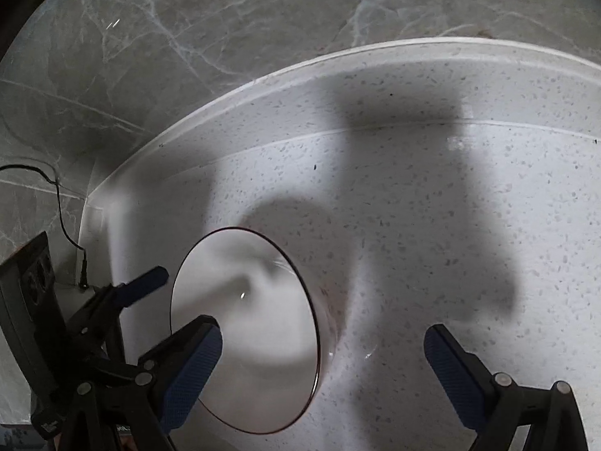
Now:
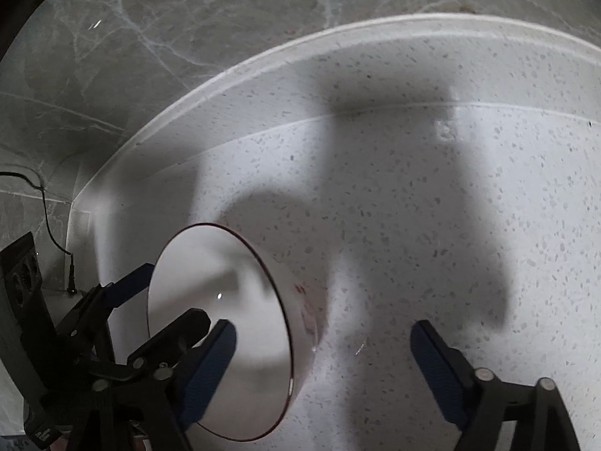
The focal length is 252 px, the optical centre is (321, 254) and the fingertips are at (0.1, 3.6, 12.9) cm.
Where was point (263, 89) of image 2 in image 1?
[290, 101]
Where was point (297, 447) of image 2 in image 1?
[308, 444]
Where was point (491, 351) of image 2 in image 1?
[496, 355]
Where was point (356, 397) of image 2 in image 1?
[369, 395]
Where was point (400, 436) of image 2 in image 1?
[408, 434]
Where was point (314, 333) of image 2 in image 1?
[335, 333]
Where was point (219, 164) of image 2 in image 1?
[242, 169]
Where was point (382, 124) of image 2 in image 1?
[401, 139]
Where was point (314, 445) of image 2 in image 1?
[325, 442]
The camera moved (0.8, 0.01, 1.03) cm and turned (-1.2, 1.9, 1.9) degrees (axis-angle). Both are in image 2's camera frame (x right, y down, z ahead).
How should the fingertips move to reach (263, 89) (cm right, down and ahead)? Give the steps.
Match in image 1: (290, 101)
Lens distortion: too large to triangulate
Estimated depth ≈ 13.2 cm
Right of the camera ≈ -3.7 cm
Down from the camera ≈ -10.5 cm
Offset = (right, down, depth) - fingertips = (-3.7, -10.5, 13.2) - (0.1, 3.6, 12.9) = (-3.8, -14.1, 0.3) cm
If I closed now, would that point be between the fingertips? no
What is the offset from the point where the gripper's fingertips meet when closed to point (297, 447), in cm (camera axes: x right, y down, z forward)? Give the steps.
Match in image 1: (308, 444)
Lens distortion: too large to triangulate
Estimated depth ≈ 14.6 cm
Right of the camera ≈ -1.8 cm
Down from the camera ≈ 14.3 cm
Offset = (right, down, depth) - fingertips = (-1.8, 14.3, 14.6) - (0.1, 3.6, 12.9) = (-1.9, 10.7, 1.7) cm
If I closed now, would that point be between the fingertips? no
